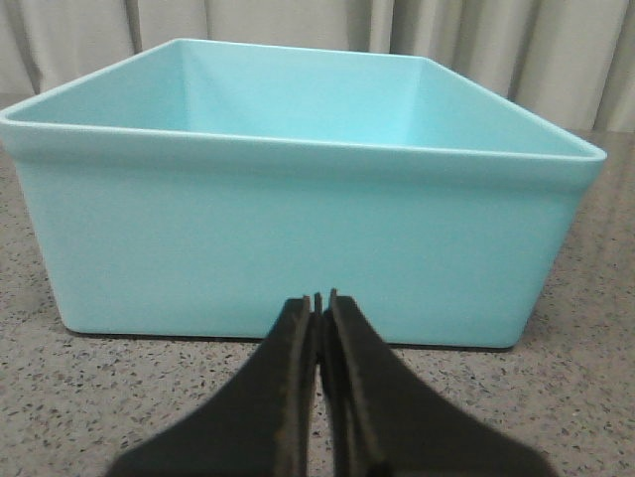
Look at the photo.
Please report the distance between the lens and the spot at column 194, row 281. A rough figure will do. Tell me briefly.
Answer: About 21 centimeters from the camera.
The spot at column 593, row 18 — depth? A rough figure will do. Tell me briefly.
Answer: Depth: 63 centimeters.
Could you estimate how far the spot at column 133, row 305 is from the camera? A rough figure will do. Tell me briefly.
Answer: About 22 centimeters.
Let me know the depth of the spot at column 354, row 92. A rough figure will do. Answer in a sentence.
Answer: I'd say 48 centimeters.
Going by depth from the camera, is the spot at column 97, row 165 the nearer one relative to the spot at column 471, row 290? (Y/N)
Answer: Y
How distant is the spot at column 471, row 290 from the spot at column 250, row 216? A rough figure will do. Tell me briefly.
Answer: Around 10 centimeters, point to point.
